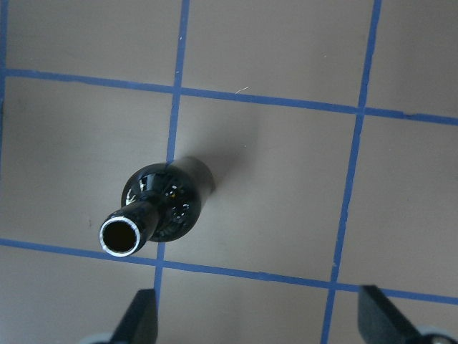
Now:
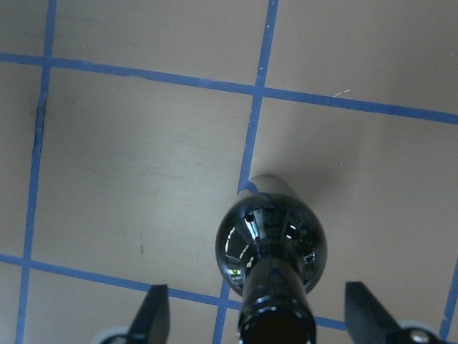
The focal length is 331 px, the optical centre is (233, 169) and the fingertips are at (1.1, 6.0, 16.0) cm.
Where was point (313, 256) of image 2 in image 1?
[186, 207]
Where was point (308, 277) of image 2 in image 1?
[183, 220]
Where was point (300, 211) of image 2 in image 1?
[182, 177]
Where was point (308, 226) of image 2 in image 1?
[187, 188]
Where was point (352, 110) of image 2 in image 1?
[251, 102]
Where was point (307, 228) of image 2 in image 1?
[185, 189]
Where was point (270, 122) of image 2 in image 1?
[188, 115]
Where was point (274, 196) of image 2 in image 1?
[168, 167]
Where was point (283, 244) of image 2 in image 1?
[161, 196]
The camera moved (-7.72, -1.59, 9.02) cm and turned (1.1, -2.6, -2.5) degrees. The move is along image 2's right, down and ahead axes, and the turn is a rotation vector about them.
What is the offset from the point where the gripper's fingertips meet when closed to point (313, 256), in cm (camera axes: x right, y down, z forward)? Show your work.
Same point in image 1: (186, 207)
Lens distortion: small
Without the rotation = (186, 207) rotated by (-1.1, 2.6, 2.5) degrees = (199, 211)
Parallax in x = 199 - 313 = -114 px
Pixels from centre = 199 - 233 = -34 px
Depth = (focal length · move right - pixels from centre · move ahead) / parallax = (331 · (-7.72) - (-34) · 9.02) / (-114) = (-2555.32 - (-306.68)) / (-114) = -2248.64 / (-114) = 19.7 cm
Right of the camera = (x - centre x) · depth / focal length = (313 - 233) · 19.7 / 331 = 4.8 cm
Down from the camera = (y - centre y) · depth / focal length = (256 - 169) · 19.7 / 331 = 5.2 cm
Offset = (right, down, depth) - fingertips = (4.8, 5.2, 19.7) - (1.1, 6.0, 16.0) = (3.7, -0.8, 3.7) cm
Is that point where the fingertips would close? no
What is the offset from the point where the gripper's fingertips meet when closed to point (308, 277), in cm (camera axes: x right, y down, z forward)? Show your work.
Same point in image 1: (183, 220)
Lens distortion: small
Without the rotation = (183, 220) rotated by (-1.1, 2.6, 2.5) degrees = (196, 224)
Parallax in x = 196 - 308 = -112 px
Pixels from centre = 196 - 233 = -37 px
Depth = (focal length · move right - pixels from centre · move ahead) / parallax = (331 · (-7.72) - (-37) · 9.02) / (-112) = (-2555.32 - (-333.74)) / (-112) = -2221.58 / (-112) = 19.8 cm
Right of the camera = (x - centre x) · depth / focal length = (308 - 233) · 19.8 / 331 = 4.5 cm
Down from the camera = (y - centre y) · depth / focal length = (277 - 169) · 19.8 / 331 = 6.5 cm
Offset = (right, down, depth) - fingertips = (4.5, 6.5, 19.8) - (1.1, 6.0, 16.0) = (3.4, 0.5, 3.8) cm
Is that point where the fingertips would close? no
